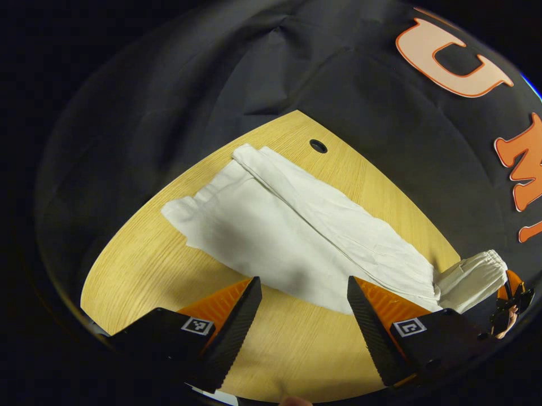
At what distance from the camera does the surface at (340, 165) appear in cm?
Around 43.3 centimeters.
At what distance from the camera does the surface at (370, 206) appear in cm?
Around 39.2 centimeters.
At what distance from the camera does the surface at (311, 331) appear in cm?
Around 18.1 centimeters.
At what distance from the camera does the surface at (235, 277) appear in cm?
Around 19.9 centimeters.
At what distance from the camera does the surface at (293, 234) appear in cm?
Around 26.5 centimeters.
At what distance from the camera does the surface at (381, 98) appear in cm?
Around 33.7 centimeters.
